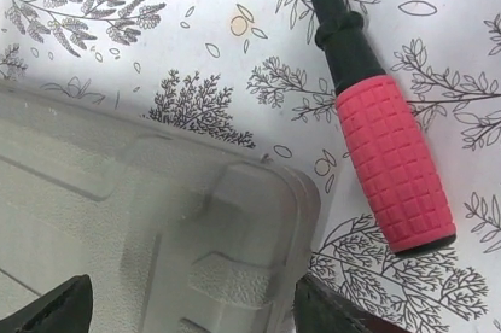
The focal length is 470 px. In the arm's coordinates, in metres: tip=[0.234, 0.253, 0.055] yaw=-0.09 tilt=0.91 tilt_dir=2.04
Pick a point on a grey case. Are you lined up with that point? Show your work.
Grey case: pixel (187, 232)
Where the gripper would land, going straight down: (195, 286)
Offset right in the picture ≈ -0.004 m
Offset up in the picture ≈ 0.017 m
Picture right, in the arm's axes = (cos(yaw), sin(yaw)) = (cos(-0.09), sin(-0.09)) = (0.996, -0.090)
Picture up, in the arm's axes = (-sin(yaw), cos(yaw)) = (0.090, 0.996)
Move = offset right · picture right + offset up · picture up = -0.004 · (0.996, -0.090) + 0.017 · (0.090, 0.996) = (-0.002, 0.017) m
Target = tip + move = (0.234, 0.253) + (-0.002, 0.017) = (0.232, 0.270) m
Distance to move = √((-0.002)² + 0.017²) = 0.017 m
Lined up (within 0.02 m)? 0.017 < 0.02, so yes
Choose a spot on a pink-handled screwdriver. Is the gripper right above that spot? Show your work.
Pink-handled screwdriver: pixel (391, 159)
Where the gripper would land, going straight down: (195, 286)
Offset right in the picture ≈ 0.052 m
Offset up in the picture ≈ 0.040 m
Picture right, in the arm's axes = (cos(yaw), sin(yaw)) = (cos(-0.09), sin(-0.09)) = (0.996, -0.090)
Picture up, in the arm's axes = (-sin(yaw), cos(yaw)) = (0.090, 0.996)
Move = offset right · picture right + offset up · picture up = 0.052 · (0.996, -0.090) + 0.040 · (0.090, 0.996) = (0.055, 0.035) m
Target = tip + move = (0.234, 0.253) + (0.055, 0.035) = (0.289, 0.288) m
Distance to move = √(0.055² + 0.035²) = 0.065 m
Lined up (within 0.02 m)? 0.065 ≥ 0.02, so no
